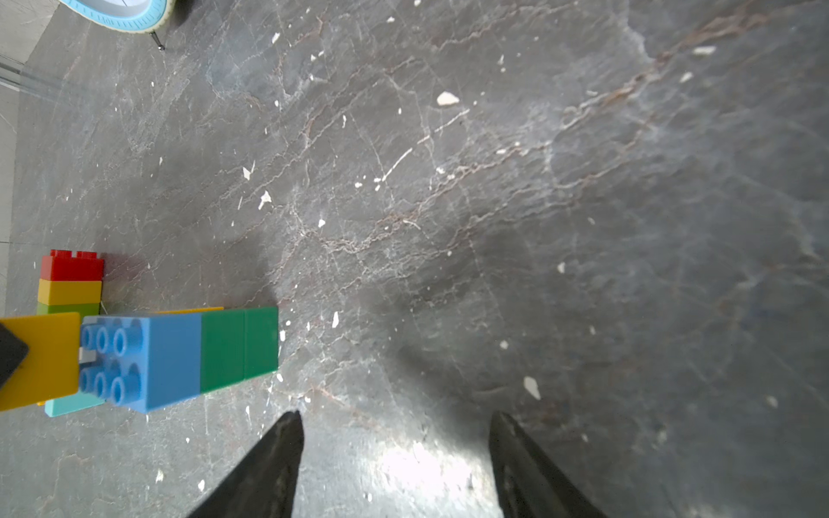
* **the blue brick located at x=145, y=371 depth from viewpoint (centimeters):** 10.7
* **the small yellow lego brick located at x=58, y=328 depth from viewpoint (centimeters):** 12.3
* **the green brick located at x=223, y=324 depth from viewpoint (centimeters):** 13.3
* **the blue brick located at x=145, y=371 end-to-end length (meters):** 0.048
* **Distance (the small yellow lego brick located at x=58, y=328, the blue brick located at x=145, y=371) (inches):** 2.2
